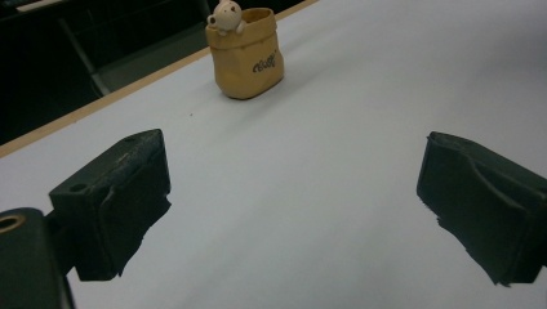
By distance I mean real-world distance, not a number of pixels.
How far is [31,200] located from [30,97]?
4.742 ft

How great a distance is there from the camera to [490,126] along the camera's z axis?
218 millimetres

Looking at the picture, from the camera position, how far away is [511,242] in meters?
0.064

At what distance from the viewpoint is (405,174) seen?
0.644 ft

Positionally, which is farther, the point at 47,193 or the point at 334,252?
the point at 47,193

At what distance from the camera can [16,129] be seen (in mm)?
1345

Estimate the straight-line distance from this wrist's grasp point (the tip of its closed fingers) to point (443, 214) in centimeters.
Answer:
5.1

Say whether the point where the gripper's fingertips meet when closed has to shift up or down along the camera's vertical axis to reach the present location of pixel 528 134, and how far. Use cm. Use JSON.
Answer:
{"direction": "up", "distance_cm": 2.1}

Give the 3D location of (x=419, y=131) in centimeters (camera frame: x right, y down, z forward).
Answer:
(12.1, -1.8, 22.8)

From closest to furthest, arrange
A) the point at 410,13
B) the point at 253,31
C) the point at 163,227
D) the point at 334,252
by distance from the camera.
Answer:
1. the point at 334,252
2. the point at 163,227
3. the point at 253,31
4. the point at 410,13

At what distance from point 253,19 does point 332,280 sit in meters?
0.294

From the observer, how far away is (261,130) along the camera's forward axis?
27.1 centimetres

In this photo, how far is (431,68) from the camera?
0.302 m

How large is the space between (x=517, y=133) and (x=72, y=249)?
0.900ft

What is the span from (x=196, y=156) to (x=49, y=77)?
151.1 cm

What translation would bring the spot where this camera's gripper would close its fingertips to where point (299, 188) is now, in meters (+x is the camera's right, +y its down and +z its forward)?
(0.010, 0.019, 0.092)

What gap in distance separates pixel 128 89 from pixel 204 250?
1.256ft

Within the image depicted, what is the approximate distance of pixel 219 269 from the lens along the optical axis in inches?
6.55

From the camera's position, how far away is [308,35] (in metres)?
0.449

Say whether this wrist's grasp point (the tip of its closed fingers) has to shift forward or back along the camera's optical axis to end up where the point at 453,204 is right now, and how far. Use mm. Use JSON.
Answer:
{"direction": "back", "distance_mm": 33}

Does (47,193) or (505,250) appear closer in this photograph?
(505,250)

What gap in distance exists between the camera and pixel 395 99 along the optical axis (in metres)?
0.270

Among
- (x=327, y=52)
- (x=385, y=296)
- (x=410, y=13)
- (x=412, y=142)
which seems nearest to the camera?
(x=385, y=296)

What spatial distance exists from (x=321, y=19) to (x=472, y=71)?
11.46 inches

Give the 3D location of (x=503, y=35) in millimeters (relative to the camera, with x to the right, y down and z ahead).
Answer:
(276, -142, 331)

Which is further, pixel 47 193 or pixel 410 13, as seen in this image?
pixel 410 13

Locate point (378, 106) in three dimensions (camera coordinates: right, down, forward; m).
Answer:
(0.102, -0.046, 0.266)
